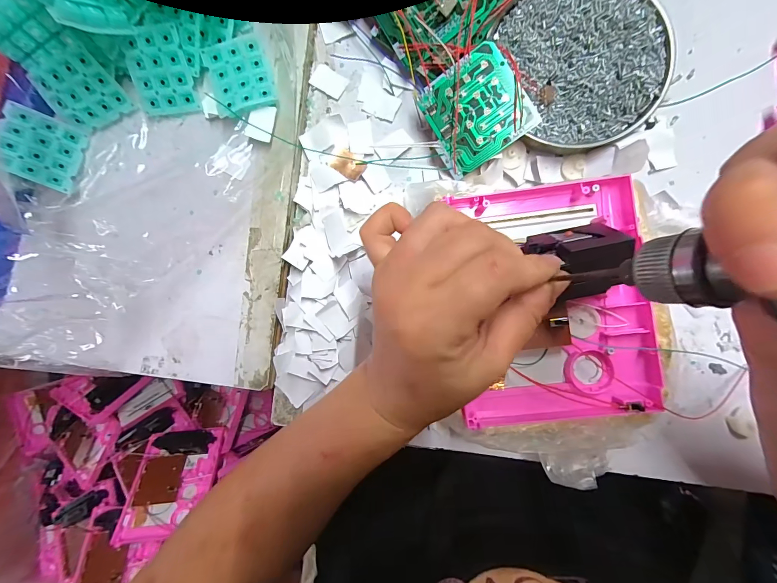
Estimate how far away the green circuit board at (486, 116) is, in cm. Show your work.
Edge pixels: (438, 152), (523, 89)
True size ≈ 8.1 cm
Apparent size = √((523 − 438)² + (152 − 89)²) = 106 px
Focal length ≈ 340 px
Depth = focal length × true size ÷ apparent size = 340 × 8.1 ÷ 106 = 26.0 cm
